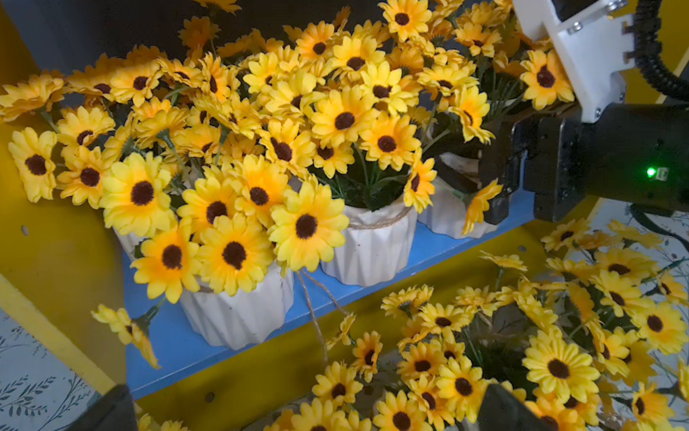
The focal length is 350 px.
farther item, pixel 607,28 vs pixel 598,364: pixel 598,364
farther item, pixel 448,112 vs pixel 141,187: pixel 448,112
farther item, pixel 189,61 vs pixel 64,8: pixel 64,8
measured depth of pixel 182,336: 0.270 metres
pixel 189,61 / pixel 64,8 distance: 0.236 metres
